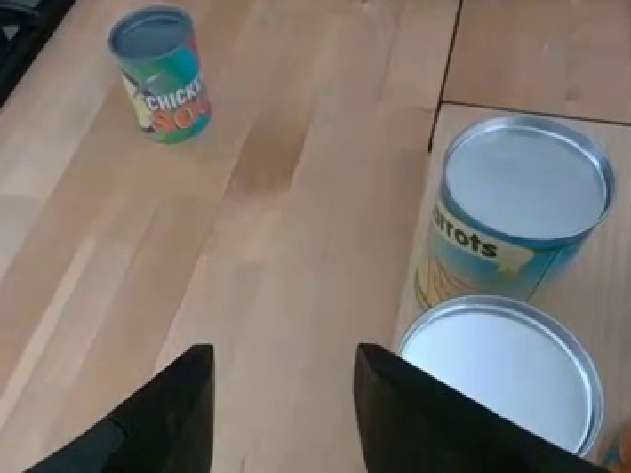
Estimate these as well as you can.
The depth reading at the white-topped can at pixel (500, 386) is 21.0 cm.
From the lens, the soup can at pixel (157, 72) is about 41.7 cm away.
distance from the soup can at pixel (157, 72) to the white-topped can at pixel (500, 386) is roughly 32.5 cm
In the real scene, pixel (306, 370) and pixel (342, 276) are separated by 7.3 cm, point to point.
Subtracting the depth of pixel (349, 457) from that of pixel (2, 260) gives 8.1 cm.
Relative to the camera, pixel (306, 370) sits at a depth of 36.2 cm.
